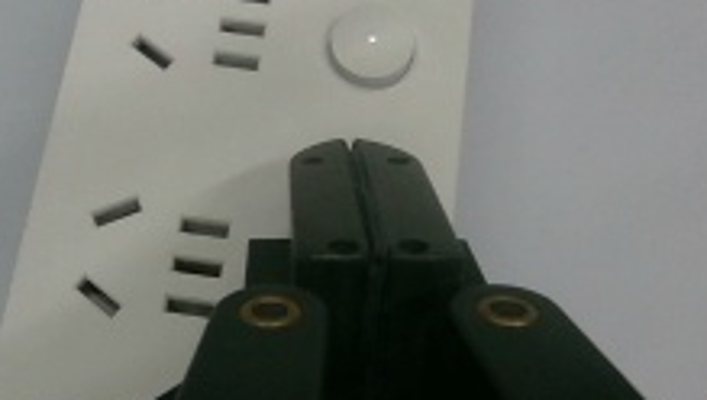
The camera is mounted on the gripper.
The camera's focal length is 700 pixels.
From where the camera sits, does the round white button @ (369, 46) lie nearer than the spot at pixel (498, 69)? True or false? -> true
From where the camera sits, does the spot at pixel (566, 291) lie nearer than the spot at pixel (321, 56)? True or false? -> false
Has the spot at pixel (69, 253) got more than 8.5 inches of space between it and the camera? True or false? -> false
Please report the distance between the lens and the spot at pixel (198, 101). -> around 4.6 inches
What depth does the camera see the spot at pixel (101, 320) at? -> around 4.1 inches
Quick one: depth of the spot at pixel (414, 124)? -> around 4.7 inches
